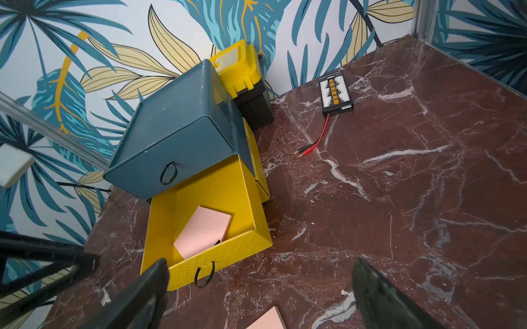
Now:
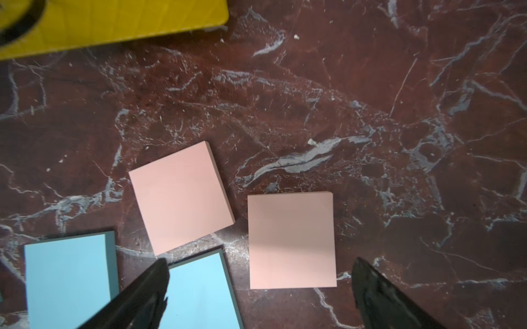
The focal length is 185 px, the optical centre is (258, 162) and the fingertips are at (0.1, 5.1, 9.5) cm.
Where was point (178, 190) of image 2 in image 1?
out of view
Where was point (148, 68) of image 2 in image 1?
[239, 262]
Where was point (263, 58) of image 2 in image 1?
[297, 240]
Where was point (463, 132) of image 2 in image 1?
[459, 259]
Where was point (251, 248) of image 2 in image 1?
out of view
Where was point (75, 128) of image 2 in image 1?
[203, 311]
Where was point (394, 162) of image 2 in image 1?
[415, 297]
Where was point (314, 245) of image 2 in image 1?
out of view
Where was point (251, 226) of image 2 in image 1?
out of view
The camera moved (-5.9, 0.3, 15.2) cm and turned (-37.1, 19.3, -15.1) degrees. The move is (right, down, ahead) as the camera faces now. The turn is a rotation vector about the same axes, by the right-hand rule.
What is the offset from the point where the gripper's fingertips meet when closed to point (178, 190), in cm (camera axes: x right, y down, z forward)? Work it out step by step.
Match in image 1: out of view, so can't triangulate
Estimated depth ≈ 17.4 cm
Right of the camera = (x - centre x) · depth / focal length = (178 - 258) · 17.4 / 185 = -7.5 cm
Down from the camera = (y - centre y) · depth / focal length = (190 - 162) · 17.4 / 185 = 2.6 cm
From the fingertips = (right, down, depth) - fingertips = (-7.5, 2.6, 17.4) - (0.1, 5.1, 9.5) = (-7.6, -2.5, 7.9) cm
Between the fingers? no
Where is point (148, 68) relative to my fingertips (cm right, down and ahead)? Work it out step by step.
Match in image 1: (239, 262)
Lens distortion: small, but non-square pixels can throw off triangulation
Estimated depth ≈ 19.0 cm
Right of the camera ≈ -11.3 cm
Down from the camera ≈ -9.0 cm
From the fingertips = (right, down, depth) - fingertips = (-11.3, -9.0, 19.0) - (0.1, 5.1, 9.5) = (-11.4, -14.1, 9.5) cm
Between the fingers? no
